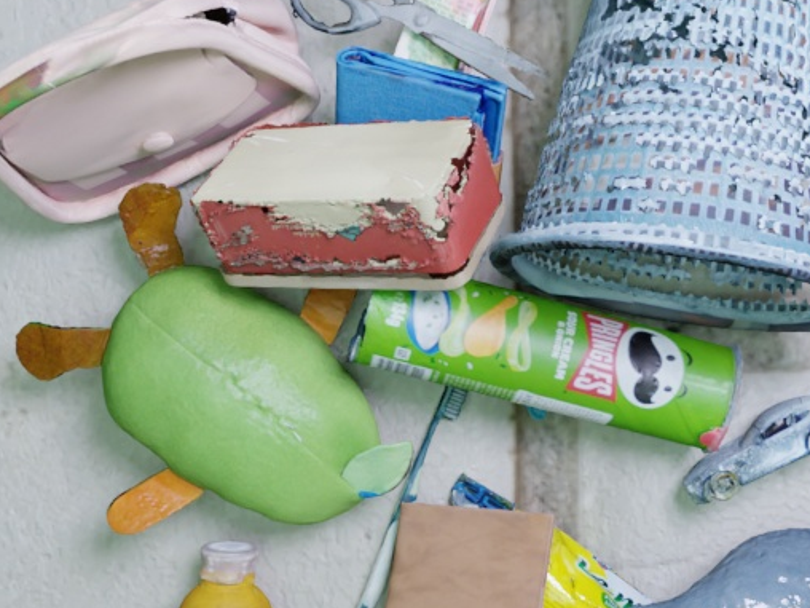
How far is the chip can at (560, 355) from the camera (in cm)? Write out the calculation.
Edge pixels: (353, 305), (732, 402)
Real span across the line of sight ≈ 24.2 cm
Apparent span = √((732 - 353)² + (402 - 305)²) = 391 px
Focal length ≈ 1460 px
Depth = focal length × real span / apparent span = 1460 × 24.2 / 391 = 90.4 cm
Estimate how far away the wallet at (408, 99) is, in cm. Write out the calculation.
Edge pixels: (335, 81), (505, 123)
Real span across the line of sight ≈ 10.8 cm
Apparent span = √((505 - 335)² + (123 - 81)²) = 175 px
Depth = focal length × real span / apparent span = 1460 × 10.8 / 175 = 90.1 cm
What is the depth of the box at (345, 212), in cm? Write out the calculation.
Edge pixels: (191, 200), (501, 200)
Real span across the line of sight ≈ 18.0 cm
Apparent span = 501 - 191 = 310 px
Depth = focal length × real span / apparent span = 1460 × 18.0 / 310 = 84.8 cm
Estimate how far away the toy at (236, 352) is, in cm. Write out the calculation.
Edge pixels: (17, 337), (411, 451)
Real span across the line of sight ≈ 26.0 cm
Apparent span = √((411 - 17)² + (451 - 337)²) = 410 px
Depth = focal length × real span / apparent span = 1460 × 26.0 / 410 = 92.6 cm
